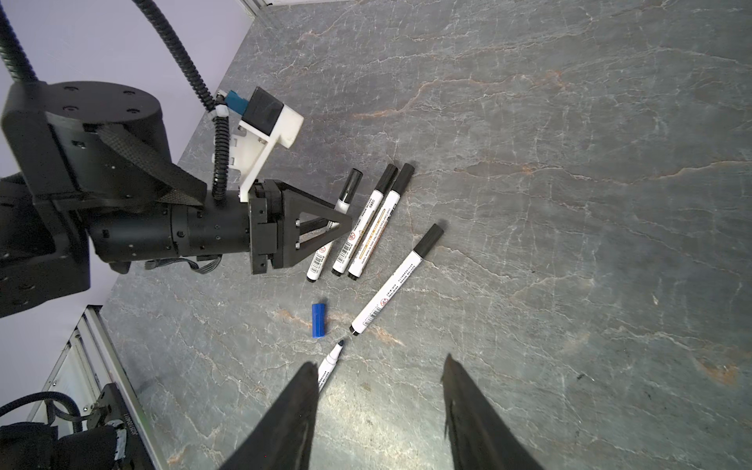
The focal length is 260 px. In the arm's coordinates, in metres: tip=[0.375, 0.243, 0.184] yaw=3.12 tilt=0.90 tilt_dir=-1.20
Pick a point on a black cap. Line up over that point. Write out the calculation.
Black cap: pixel (434, 232)
Going straight down, the gripper lands at: (458, 345)
Error right in the image ≈ -0.010 m
Error up in the image ≈ 0.099 m
Image right, in the arm's axes = (cos(yaw), sin(yaw)) = (cos(3.12), sin(3.12)) = (-1.000, 0.022)
Image up, in the arm's axes = (-sin(yaw), cos(yaw)) = (-0.022, -1.000)
Move = error right * image right + error up * image up = -0.010 * (-1.000, 0.022) + 0.099 * (-0.022, -1.000) = (0.008, -0.099) m
Goal = tip + move = (0.375, 0.243) + (0.008, -0.099) = (0.383, 0.144) m
Length of the move = sqrt(0.008^2 + (-0.099)^2) = 0.099 m
Lined up before the move (within 0.02 m)? 0.099 >= 0.02, so no
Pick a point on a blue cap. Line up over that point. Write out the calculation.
Blue cap: pixel (319, 307)
Going straight down, the gripper lands at: (458, 345)
Error right in the image ≈ -0.150 m
Error up in the image ≈ 0.035 m
Image right, in the arm's axes = (cos(yaw), sin(yaw)) = (cos(3.12), sin(3.12)) = (-1.000, 0.022)
Image up, in the arm's axes = (-sin(yaw), cos(yaw)) = (-0.022, -1.000)
Move = error right * image right + error up * image up = -0.150 * (-1.000, 0.022) + 0.035 * (-0.022, -1.000) = (0.149, -0.038) m
Goal = tip + move = (0.375, 0.243) + (0.149, -0.038) = (0.524, 0.205) m
Length of the move = sqrt(0.149^2 + (-0.038)^2) = 0.154 m
Lined up before the move (within 0.02 m)? 0.154 >= 0.02, so no
